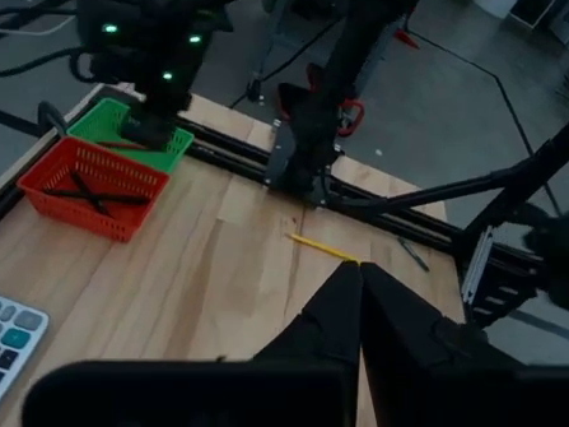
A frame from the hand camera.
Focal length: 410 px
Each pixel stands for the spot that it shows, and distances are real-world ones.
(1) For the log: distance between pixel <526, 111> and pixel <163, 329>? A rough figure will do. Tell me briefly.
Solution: approx 4.84 m
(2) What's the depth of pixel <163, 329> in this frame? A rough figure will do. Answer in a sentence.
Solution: The camera is 0.53 m from pixel <163, 329>.
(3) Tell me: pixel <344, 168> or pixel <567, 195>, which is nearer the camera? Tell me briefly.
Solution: Pixel <344, 168>, it seems.
